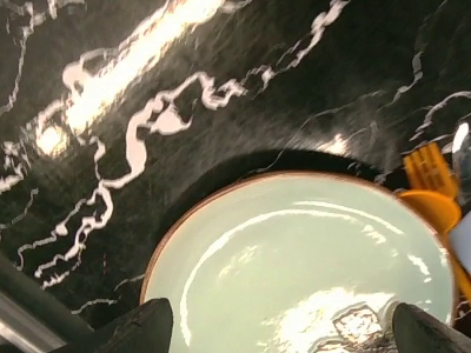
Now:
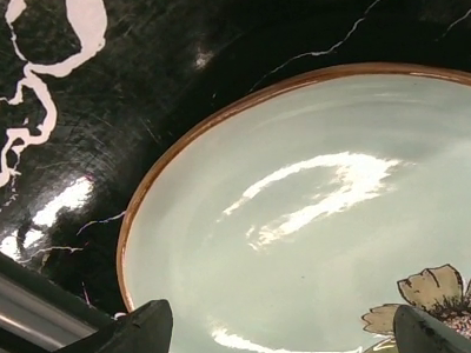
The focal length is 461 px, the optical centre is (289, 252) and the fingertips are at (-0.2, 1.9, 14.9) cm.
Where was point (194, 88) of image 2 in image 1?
[192, 191]
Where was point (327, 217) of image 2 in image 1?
[277, 269]
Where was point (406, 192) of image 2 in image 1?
[326, 250]
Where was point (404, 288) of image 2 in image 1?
[339, 327]
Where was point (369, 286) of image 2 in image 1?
[313, 325]
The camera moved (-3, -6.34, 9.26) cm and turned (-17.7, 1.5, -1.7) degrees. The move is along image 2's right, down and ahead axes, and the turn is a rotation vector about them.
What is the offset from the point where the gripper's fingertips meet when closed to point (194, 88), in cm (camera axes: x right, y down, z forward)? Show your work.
In image 1: (192, 191)
Lens distortion: small
Corrected for the turn = (192, 191) rotated by (17.7, -1.5, 1.7) degrees = (173, 30)
Parallax in y = 30 - 88 = -58 px
Pixels from centre = 30 - 252 = -222 px
Depth = (focal length · move down - pixels from centre · move ahead) / parallax = (461 · (-6.34) - (-222) · 9.26) / (-58) = (-2922.74 - (-2055.72)) / (-58) = -867.02 / (-58) = 14.9 cm
Right of the camera = (x - centre x) · depth / focal length = (194 - 289) · 14.9 / 461 = -3.1 cm
Down from the camera = (y - centre y) · depth / focal length = (88 - 252) · 14.9 / 461 = -5.3 cm
Offset = (right, down, depth) - fingertips = (-3.1, -5.3, 14.9) - (-0.2, 1.9, 14.9) = (-2.9, -7.2, 0.0) cm
Between the fingers? no
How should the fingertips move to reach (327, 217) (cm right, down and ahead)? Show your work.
In image 1: (277, 269)
Lens distortion: small
Corrected for the turn = (277, 269) rotated by (17.7, -1.5, 1.7) degrees = (266, 123)
Parallax in y = 123 - 217 = -94 px
Pixels from centre = 123 - 252 = -129 px
Depth = (focal length · move down - pixels from centre · move ahead) / parallax = (461 · (-6.34) - (-129) · 9.26) / (-94) = (-2922.74 - (-1194.54)) / (-94) = -1728.2 / (-94) = 18.4 cm
Right of the camera = (x - centre x) · depth / focal length = (327 - 289) · 18.4 / 461 = 1.5 cm
Down from the camera = (y - centre y) · depth / focal length = (217 - 252) · 18.4 / 461 = -1.4 cm
Offset = (right, down, depth) - fingertips = (1.5, -1.4, 18.4) - (-0.2, 1.9, 14.9) = (1.7, -3.3, 3.5) cm
Between the fingers? no
